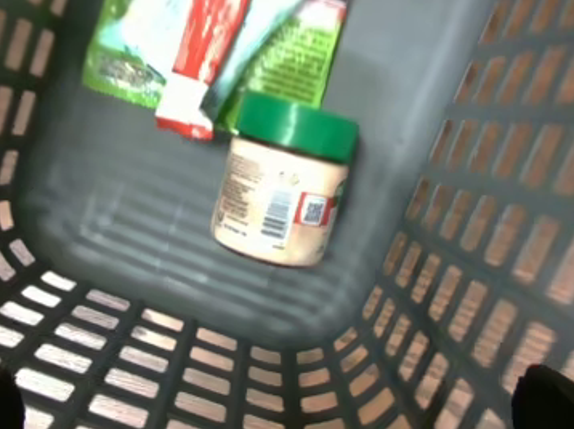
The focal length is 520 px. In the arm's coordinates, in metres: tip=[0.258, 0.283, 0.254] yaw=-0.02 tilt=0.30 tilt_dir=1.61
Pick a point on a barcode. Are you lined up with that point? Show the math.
Barcode: at (278, 213)
Where the gripper would land: (275, 223)
Error right in the image ≈ 0.001 m
Error up in the image ≈ 0.005 m
Image right, in the arm's axes = (cos(yaw), sin(yaw)) = (cos(-0.02), sin(-0.02)) = (1.000, -0.020)
Image up, in the arm's axes = (-sin(yaw), cos(yaw)) = (0.020, 1.000)
Move = error right × image right + error up × image up = 0.001 × (1.000, -0.020) + 0.005 × (0.020, 1.000) = (0.001, 0.005) m
New position = tip + move = (0.258, 0.283) + (0.001, 0.005) = (0.259, 0.288) m
Distance to move = √(0.001² + 0.005²) = 0.005 m
Lined up (within 0.02 m)? 0.005 < 0.02, so yes
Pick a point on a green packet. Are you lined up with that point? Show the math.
Green packet: at (289, 69)
Where the gripper would land: (275, 223)
Error right in the image ≈ 0.006 m
Error up in the image ≈ 0.082 m
Image right, in the arm's axes = (cos(yaw), sin(yaw)) = (cos(-0.02), sin(-0.02)) = (1.000, -0.020)
Image up, in the arm's axes = (-sin(yaw), cos(yaw)) = (0.020, 1.000)
Move = error right × image right + error up × image up = 0.006 × (1.000, -0.020) + 0.082 × (0.020, 1.000) = (0.008, 0.082) m
New position = tip + move = (0.258, 0.283) + (0.008, 0.082) = (0.266, 0.365) m
Distance to move = √(0.008² + 0.082²) = 0.082 m
Lined up (within 0.02 m)? 0.082 ≥ 0.02, so no
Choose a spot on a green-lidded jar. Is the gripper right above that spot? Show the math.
Green-lidded jar: at (295, 141)
Where the gripper would land: (275, 223)
Error right in the image ≈ 0.009 m
Error up in the image ≈ 0.041 m
Image right, in the arm's axes = (cos(yaw), sin(yaw)) = (cos(-0.02), sin(-0.02)) = (1.000, -0.020)
Image up, in the arm's axes = (-sin(yaw), cos(yaw)) = (0.020, 1.000)
Move = error right × image right + error up × image up = 0.009 × (1.000, -0.020) + 0.041 × (0.020, 1.000) = (0.010, 0.041) m
New position = tip + move = (0.258, 0.283) + (0.010, 0.041) = (0.268, 0.324) m
Distance to move = √(0.010² + 0.041²) = 0.042 m
Lined up (within 0.02 m)? 0.042 ≥ 0.02, so no
